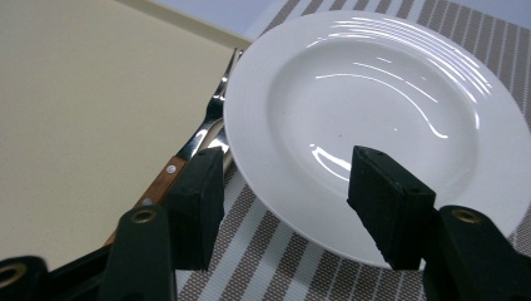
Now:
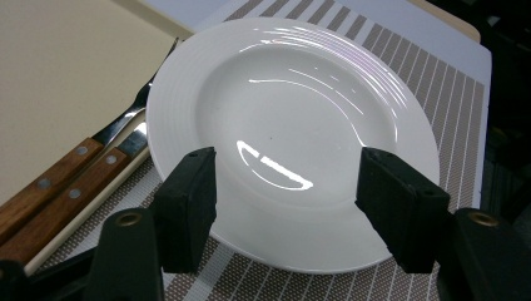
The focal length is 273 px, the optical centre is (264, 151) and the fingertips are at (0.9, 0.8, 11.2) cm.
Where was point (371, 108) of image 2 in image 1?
[445, 95]
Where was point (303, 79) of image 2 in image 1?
[369, 71]
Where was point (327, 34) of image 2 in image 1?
[393, 21]
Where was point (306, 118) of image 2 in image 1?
[375, 112]
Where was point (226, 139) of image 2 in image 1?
[298, 141]
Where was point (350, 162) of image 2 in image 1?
[426, 154]
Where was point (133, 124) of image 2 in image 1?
[209, 138]
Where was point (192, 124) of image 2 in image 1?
[267, 131]
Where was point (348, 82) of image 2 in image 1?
[417, 69]
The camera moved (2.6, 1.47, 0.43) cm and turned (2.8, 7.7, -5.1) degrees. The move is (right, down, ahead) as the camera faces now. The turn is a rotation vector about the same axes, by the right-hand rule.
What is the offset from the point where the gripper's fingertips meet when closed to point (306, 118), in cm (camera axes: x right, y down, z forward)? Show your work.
In image 1: (375, 112)
Lens distortion: small
Corrected for the turn = (375, 112) rotated by (-2.8, -7.7, 5.1) degrees = (336, 135)
Disparity in x = 336 − 306 = 30 px
Pixels from centre = 336 − 264 = 72 px
Depth = (focal length × move right − pixels from centre × move ahead) / disparity = (273 × 2.6 − 72 × 0.43) / 30 = (709.8 − 30.96) / 30 = 678.84 / 30 = 22.6 cm
Right of the camera = (x − centre x) × depth / focal length = (306 − 264) × 22.6 / 273 = 3.5 cm
Down from the camera = (y − centre y) × depth / focal length = (118 − 151) × 22.6 / 273 = -2.7 cm
From the fingertips = (right, down, depth) − fingertips = (3.5, -2.7, 22.6) − (0.9, 0.8, 11.2) = (2.6, -3.5, 11.4) cm
Would the fingertips close on that exact spot? no
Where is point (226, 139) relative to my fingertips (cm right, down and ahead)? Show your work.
In image 1: (298, 141)
Lens distortion: small
Corrected for the turn = (298, 141) rotated by (-2.8, -7.7, 5.1) degrees = (261, 156)
Disparity in x = 261 − 226 = 35 px
Pixels from centre = 261 − 264 = -3 px
Depth = (focal length × move right − pixels from centre × move ahead) / disparity = (273 × 2.6 − (-3) × 0.43) / 35 = (709.8 − (-1.29)) / 35 = 711.09 / 35 = 20.3 cm
Right of the camera = (x − centre x) × depth / focal length = (226 − 264) × 20.3 / 273 = -2.8 cm
Down from the camera = (y − centre y) × depth / focal length = (139 − 151) × 20.3 / 273 = -0.9 cm
From the fingertips = (right, down, depth) − fingertips = (-2.8, -0.9, 20.3) − (0.9, 0.8, 11.2) = (-3.7, -1.7, 9.1) cm
Would the fingertips close on that exact spot? no
